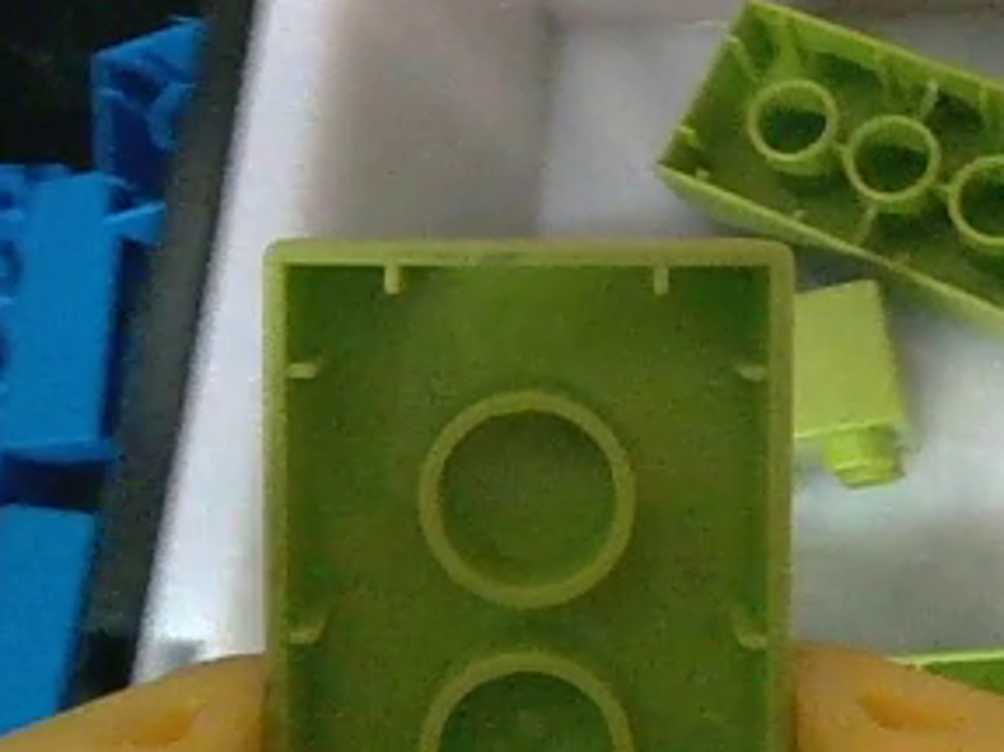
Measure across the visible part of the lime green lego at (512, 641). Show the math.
Real size: about 3.1 cm
Endpoints: (271, 641), (788, 641)
Size in the image = 788 - 271 = 517 px
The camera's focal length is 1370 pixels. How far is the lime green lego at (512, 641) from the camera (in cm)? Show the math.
Distance from the camera = focal length * real size / size in the image = 1370 * 3.1 / 517 = 8.2 cm
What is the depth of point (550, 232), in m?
0.24
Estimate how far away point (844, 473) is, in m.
0.19
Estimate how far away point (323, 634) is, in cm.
8.5
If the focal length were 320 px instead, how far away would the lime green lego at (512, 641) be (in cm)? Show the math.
Distance from the camera = focal length * real size / size in the image = 320 * 3.1 / 517 = 1.9 cm
